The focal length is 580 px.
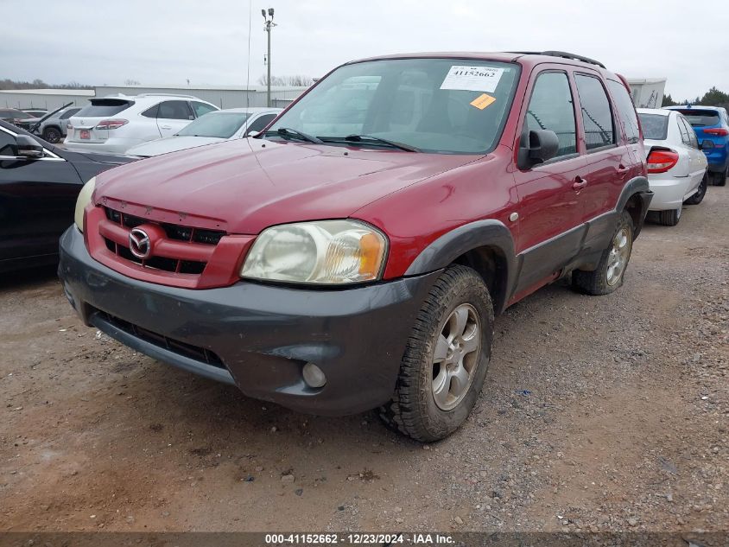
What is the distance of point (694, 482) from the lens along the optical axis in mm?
2419

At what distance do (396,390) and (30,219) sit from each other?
351 centimetres

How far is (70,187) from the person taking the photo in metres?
4.65

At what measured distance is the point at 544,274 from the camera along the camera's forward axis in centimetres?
346

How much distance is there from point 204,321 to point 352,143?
1.43m

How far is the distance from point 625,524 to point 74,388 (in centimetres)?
271

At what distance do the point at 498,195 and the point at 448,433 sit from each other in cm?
114

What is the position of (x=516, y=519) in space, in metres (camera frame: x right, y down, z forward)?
(0.58, 0.94, 2.20)

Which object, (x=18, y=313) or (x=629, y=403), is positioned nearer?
(x=629, y=403)

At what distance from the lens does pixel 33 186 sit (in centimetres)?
444

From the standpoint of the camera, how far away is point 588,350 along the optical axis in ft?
12.4

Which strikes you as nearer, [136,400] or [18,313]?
[136,400]

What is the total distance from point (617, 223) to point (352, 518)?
3.20 metres

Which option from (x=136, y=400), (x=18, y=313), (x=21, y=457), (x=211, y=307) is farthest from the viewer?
(x=18, y=313)

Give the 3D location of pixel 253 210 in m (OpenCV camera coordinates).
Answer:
(-0.41, -0.24, 2.15)

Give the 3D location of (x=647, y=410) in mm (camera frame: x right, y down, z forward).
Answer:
(1470, 713, 2997)

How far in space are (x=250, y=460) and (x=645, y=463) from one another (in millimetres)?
1737

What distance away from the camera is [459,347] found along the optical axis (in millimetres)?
2657

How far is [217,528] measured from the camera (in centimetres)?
211

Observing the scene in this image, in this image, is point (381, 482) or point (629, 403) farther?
point (629, 403)

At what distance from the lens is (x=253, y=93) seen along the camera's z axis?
25.9 meters

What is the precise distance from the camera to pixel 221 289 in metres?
2.11

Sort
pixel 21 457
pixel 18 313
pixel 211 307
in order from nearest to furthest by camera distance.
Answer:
pixel 211 307 < pixel 21 457 < pixel 18 313
